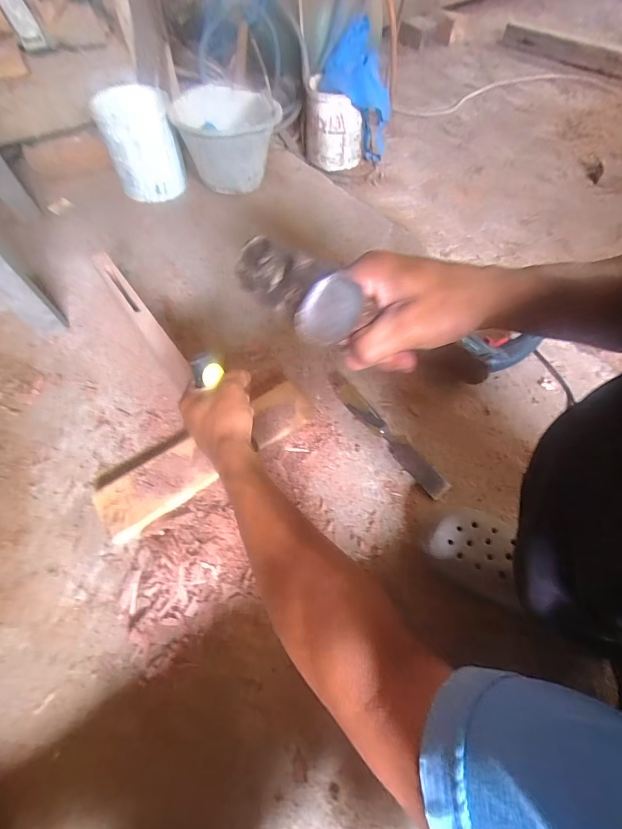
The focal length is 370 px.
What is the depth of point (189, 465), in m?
0.592
